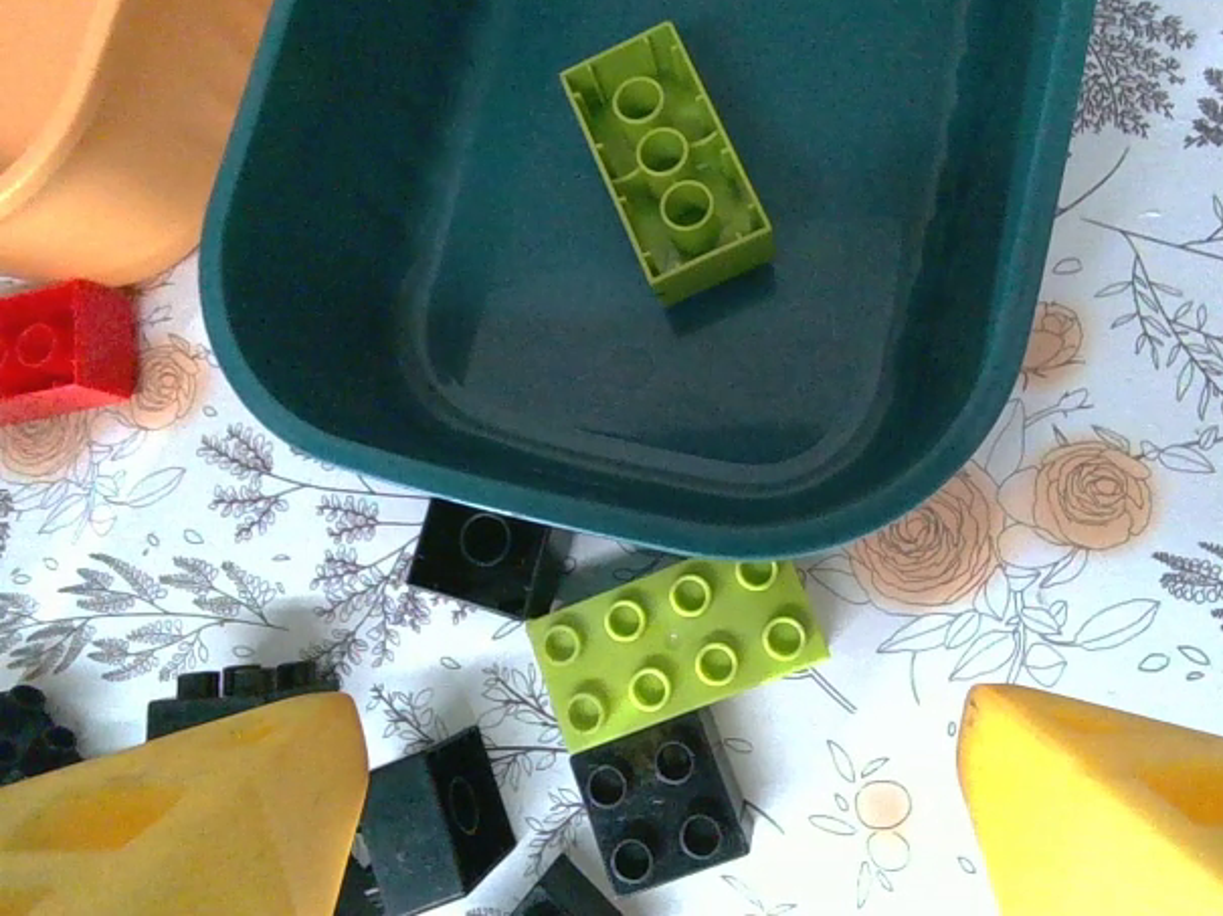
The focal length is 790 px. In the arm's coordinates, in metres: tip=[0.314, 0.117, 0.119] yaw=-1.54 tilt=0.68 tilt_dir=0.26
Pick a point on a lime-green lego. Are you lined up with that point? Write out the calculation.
Lime-green lego: pixel (672, 168)
Spot straight below the gripper: (730, 673)
Gap right in the picture ≈ -0.008 m
Gap up in the picture ≈ 0.119 m
Picture right, in the arm's axes = (cos(yaw), sin(yaw)) = (cos(-1.54), sin(-1.54)) = (0.031, -1.000)
Picture up, in the arm's axes = (-sin(yaw), cos(yaw)) = (1.000, 0.031)
Move = gap right × picture right + gap up × picture up = -0.008 × (0.031, -1.000) + 0.119 × (1.000, 0.031) = (0.119, 0.012) m
Goal = tip + move = (0.314, 0.117) + (0.119, 0.012) = (0.433, 0.129) m
Distance to move = √(0.119² + 0.012²) = 0.120 m
Lined up (within 0.02 m)? 0.120 ≥ 0.02, so no
